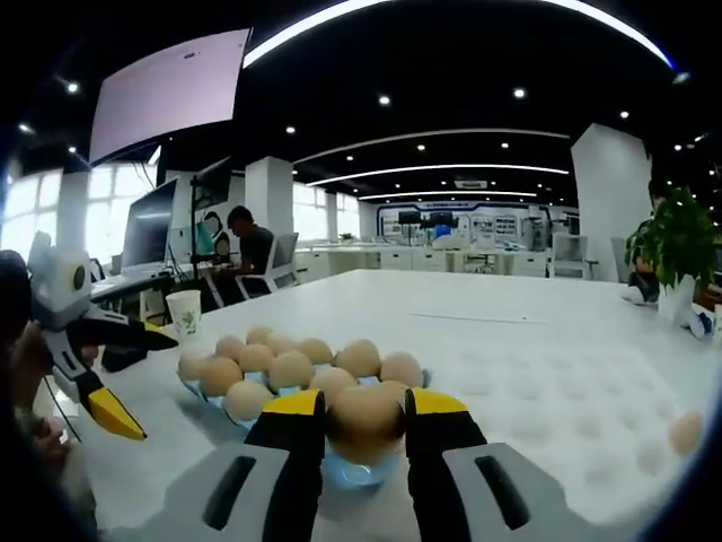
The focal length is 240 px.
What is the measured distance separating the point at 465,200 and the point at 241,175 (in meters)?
5.45

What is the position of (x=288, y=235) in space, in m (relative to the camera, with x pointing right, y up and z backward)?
(-0.702, 0.407, -2.078)

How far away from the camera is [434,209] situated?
225.68 inches

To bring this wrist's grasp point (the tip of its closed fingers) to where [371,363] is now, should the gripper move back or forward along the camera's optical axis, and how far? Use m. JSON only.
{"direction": "forward", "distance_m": 0.082}

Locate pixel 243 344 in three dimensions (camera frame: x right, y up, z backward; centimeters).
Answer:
(-13.8, -7.4, -23.8)

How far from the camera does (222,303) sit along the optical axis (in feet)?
6.24

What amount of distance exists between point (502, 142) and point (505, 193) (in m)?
1.94

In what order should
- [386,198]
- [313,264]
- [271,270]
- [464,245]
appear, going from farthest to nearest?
[386,198] → [313,264] → [464,245] → [271,270]

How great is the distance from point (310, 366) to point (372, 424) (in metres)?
0.12

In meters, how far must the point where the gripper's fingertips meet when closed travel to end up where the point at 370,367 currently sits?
0.08

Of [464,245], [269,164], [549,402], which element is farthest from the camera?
[269,164]

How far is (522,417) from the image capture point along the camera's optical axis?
0.419 ft

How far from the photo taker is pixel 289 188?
14.489 feet

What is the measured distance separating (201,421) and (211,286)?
6.750 feet

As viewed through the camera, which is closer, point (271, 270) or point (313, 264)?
point (271, 270)

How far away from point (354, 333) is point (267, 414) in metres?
0.33

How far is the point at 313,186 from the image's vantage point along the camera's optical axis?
5451 mm

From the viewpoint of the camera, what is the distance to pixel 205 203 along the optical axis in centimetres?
145.6

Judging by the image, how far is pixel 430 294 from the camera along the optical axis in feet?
2.14

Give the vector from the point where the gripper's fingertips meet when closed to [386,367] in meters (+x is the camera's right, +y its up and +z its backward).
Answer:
(0.008, -0.023, -0.074)

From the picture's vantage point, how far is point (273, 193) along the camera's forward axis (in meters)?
4.04

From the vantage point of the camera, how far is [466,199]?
17.728ft

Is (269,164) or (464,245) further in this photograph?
(269,164)

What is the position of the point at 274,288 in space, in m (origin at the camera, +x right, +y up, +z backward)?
(-0.756, -0.072, -1.898)

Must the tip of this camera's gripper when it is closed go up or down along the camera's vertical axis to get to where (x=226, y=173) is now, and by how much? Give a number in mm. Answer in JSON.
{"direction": "up", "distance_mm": 818}

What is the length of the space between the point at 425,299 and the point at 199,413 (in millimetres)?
541

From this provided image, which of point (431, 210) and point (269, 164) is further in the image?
point (431, 210)
